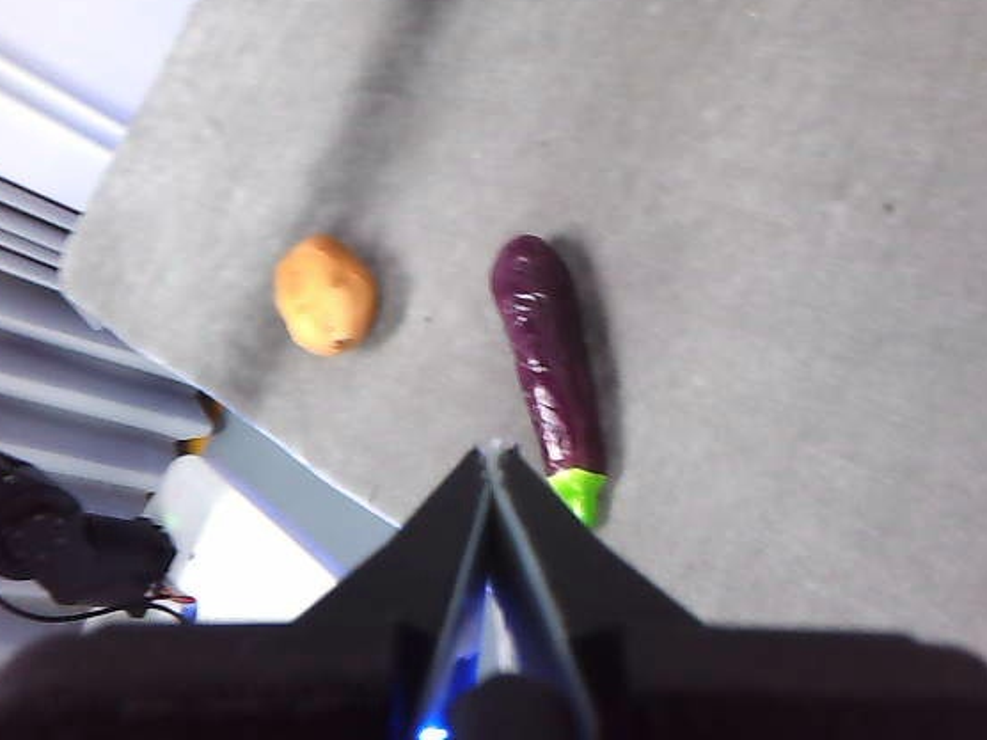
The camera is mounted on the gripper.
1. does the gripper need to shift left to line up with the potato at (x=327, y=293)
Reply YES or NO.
YES
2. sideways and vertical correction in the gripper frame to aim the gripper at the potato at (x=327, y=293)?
0.108 m left, then 0.102 m down
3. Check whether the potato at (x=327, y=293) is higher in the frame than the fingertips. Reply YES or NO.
YES
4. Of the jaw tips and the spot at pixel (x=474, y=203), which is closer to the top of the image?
the spot at pixel (x=474, y=203)
